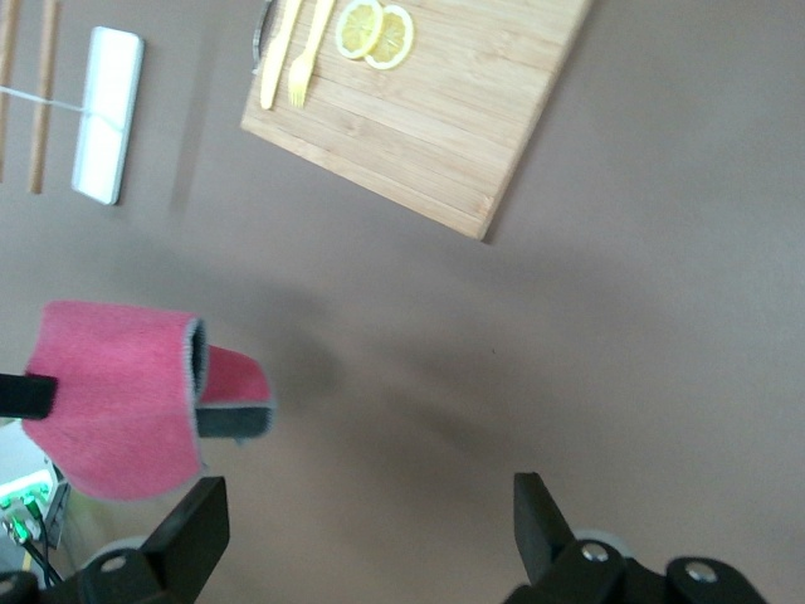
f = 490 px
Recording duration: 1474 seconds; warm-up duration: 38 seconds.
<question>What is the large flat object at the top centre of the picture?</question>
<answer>A wooden cutting board</answer>
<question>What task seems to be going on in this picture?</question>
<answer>Possibly handling or hanging a pink cloth</answer>
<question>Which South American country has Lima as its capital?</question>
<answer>Lima is the capital of Peru.</answer>
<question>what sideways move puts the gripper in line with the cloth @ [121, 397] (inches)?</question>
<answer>The arm's lateral step to align the jaws with the cloth @ [121, 397] is 7.3 inches left.</answer>
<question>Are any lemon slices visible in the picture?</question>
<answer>Yes, two slices</answer>
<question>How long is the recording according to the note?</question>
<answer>The recording is 1474 seconds long.</answer>
